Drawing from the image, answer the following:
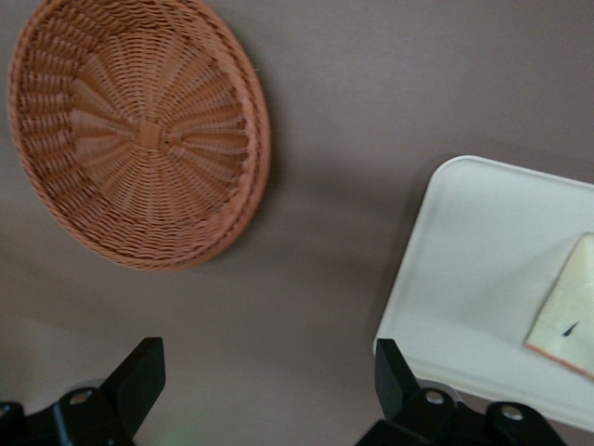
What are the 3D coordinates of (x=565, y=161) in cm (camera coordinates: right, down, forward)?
(25.5, -6.4, 34.3)

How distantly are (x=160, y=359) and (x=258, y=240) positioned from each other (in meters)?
0.288

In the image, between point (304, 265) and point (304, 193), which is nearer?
point (304, 193)

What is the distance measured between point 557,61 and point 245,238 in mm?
355

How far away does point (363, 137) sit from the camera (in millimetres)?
372

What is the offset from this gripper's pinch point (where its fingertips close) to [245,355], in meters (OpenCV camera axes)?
(-0.061, 0.119, 0.320)

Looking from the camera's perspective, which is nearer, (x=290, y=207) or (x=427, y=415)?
(x=427, y=415)

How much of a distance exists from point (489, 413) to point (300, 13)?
36.6 cm

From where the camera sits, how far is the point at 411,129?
36.1 cm

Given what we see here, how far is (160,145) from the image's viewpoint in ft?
1.325

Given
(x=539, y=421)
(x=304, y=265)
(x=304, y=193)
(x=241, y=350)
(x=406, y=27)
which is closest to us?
(x=539, y=421)

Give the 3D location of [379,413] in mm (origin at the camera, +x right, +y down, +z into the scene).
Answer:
(105, 244, 471)

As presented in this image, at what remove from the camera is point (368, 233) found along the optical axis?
1.319ft

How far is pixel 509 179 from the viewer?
0.356 m

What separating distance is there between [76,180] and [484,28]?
1.531 ft

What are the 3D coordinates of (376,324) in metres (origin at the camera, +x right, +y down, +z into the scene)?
(0.093, 0.117, 0.433)

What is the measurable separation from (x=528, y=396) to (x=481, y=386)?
5.3 cm

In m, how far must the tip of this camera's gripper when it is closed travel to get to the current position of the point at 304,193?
0.256

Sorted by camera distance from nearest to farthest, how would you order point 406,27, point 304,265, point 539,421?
point 539,421
point 406,27
point 304,265

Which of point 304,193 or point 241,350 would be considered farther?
point 241,350

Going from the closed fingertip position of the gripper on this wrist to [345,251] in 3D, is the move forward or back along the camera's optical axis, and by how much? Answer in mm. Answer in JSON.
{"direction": "forward", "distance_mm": 250}

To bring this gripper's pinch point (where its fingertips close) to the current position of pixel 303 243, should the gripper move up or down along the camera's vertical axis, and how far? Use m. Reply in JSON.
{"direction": "up", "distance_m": 0.034}

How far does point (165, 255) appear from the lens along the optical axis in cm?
40.9

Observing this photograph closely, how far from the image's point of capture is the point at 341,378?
466 millimetres

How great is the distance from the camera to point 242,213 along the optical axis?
14.31 inches

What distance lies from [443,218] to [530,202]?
8.4 centimetres

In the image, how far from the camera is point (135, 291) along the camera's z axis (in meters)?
0.488
